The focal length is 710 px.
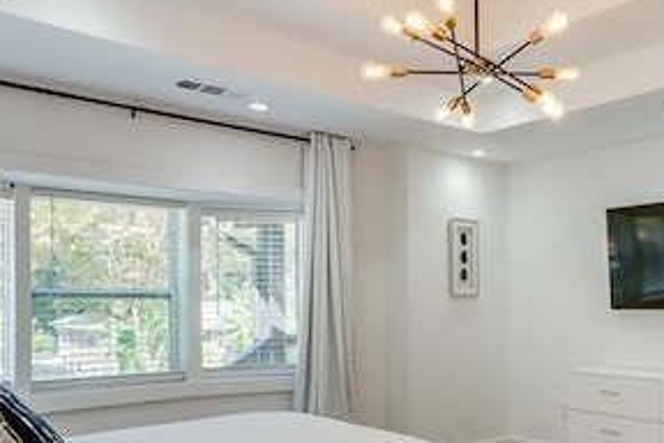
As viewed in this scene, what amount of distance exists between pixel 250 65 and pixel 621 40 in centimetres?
191

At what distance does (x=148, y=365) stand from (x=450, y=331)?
6.71ft

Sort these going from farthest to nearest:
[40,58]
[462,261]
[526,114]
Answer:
[462,261]
[526,114]
[40,58]

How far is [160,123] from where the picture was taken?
4343 mm

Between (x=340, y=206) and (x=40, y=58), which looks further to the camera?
(x=340, y=206)

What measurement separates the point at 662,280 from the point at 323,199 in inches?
89.4

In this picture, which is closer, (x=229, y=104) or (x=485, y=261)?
(x=229, y=104)

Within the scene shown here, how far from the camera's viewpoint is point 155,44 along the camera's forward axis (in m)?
3.46

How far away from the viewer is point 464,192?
533 cm

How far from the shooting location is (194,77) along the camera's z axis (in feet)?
12.4

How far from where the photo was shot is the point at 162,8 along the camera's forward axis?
11.5 feet

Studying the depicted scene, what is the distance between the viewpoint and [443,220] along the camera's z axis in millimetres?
5175

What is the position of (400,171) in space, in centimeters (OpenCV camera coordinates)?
(50, -34, 505)

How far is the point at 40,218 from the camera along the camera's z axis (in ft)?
14.0

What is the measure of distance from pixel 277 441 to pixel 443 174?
3044 mm

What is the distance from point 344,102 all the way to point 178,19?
0.97 m

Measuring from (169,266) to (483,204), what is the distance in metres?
2.33

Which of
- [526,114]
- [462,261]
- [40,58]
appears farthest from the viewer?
[462,261]

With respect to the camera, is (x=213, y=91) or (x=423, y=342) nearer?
(x=213, y=91)

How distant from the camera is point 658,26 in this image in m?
3.40

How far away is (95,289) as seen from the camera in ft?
14.5

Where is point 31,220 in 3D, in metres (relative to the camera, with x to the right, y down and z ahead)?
(-1.57, 0.02, 4.24)

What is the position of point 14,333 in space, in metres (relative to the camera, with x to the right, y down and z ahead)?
(-1.60, 0.61, 4.06)
